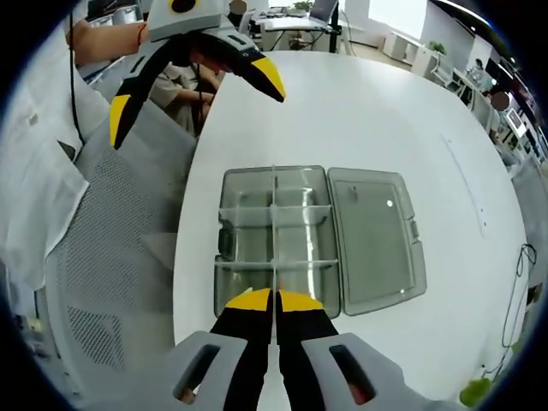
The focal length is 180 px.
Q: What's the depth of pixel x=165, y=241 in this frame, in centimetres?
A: I'd say 22.6 cm.
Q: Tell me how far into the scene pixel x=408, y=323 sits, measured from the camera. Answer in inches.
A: That's 5.9 in.
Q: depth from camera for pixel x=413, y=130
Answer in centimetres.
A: About 28.5 cm from the camera.
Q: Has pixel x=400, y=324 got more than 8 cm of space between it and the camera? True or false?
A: true
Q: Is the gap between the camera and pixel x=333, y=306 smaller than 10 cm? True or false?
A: false
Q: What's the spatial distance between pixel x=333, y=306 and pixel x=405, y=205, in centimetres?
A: Somewhere around 15.4 cm.
